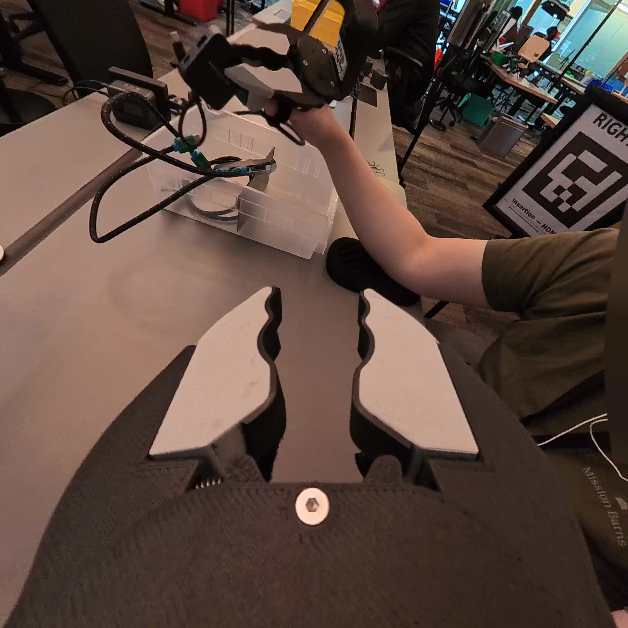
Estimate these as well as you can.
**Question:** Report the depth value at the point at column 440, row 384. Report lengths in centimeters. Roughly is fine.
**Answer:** 8 cm

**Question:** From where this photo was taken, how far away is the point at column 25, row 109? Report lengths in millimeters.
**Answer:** 1527 mm

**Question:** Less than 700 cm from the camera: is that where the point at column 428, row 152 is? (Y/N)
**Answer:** Y

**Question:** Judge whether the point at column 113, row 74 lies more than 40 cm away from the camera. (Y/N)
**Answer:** Y

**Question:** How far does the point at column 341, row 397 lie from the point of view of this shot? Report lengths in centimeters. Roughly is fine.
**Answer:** 37 cm

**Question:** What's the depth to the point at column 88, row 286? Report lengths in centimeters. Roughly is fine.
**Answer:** 36 cm

